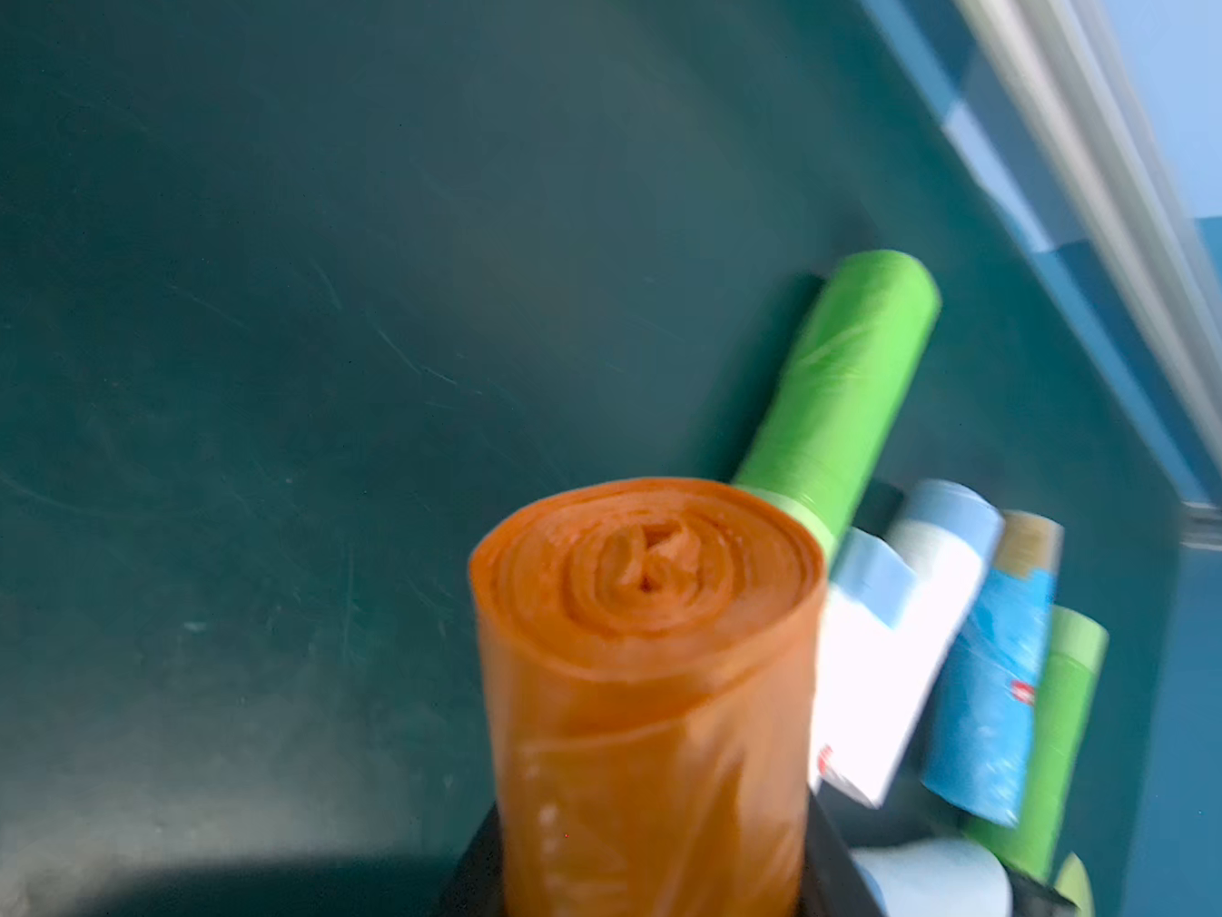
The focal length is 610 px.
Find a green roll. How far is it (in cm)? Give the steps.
Pixel: (871, 318)
Opposite edges: (781, 370), (894, 419)
Size in the image = sqrt((894 - 781)^2 + (419 - 370)^2) = 123 px
Actual size: about 4.9 cm
Distance = focal length * actual size / size in the image = 610 * 4.9 / 123 = 24.3 cm
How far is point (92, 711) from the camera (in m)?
0.15
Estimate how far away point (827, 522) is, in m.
0.23
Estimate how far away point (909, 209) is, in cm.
32.6
